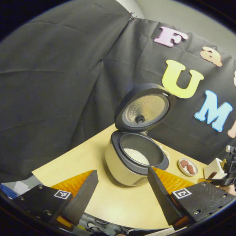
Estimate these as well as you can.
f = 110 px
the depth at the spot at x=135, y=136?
51.5 centimeters.
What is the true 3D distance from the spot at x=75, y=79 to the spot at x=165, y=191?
90.8 centimeters.
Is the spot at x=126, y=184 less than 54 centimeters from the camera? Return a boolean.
True
